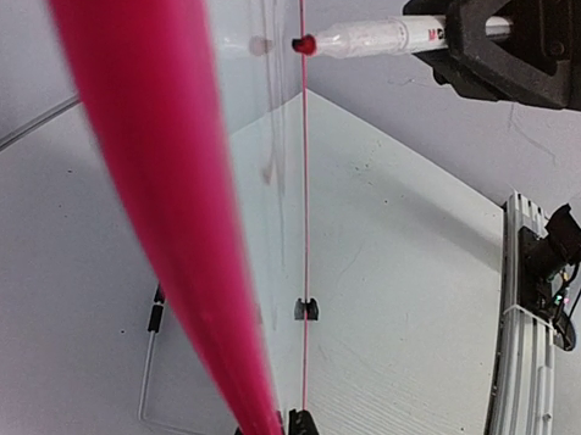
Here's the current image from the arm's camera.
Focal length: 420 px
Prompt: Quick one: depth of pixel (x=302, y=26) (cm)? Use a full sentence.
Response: Pixel (x=302, y=26) appears at a camera distance of 77.5 centimeters.

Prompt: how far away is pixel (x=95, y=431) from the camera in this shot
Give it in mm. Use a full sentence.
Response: Pixel (x=95, y=431) sits 299 millimeters from the camera.

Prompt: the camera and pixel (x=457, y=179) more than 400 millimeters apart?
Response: Yes

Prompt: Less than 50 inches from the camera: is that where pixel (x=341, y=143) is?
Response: Yes

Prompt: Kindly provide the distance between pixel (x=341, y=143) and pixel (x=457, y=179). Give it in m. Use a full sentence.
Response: A string stretched from pixel (x=341, y=143) to pixel (x=457, y=179) would measure 0.247 meters.

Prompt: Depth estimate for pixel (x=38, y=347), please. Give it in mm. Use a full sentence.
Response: From the viewpoint of this photo, pixel (x=38, y=347) is 324 millimeters away.

